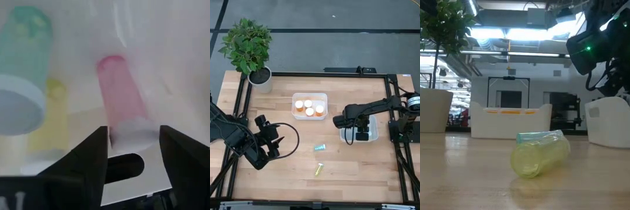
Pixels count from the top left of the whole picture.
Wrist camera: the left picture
Relative to where the gripper currently aims, the teal bottle @ (9, 76) lies 2 inches left and 2 inches up.
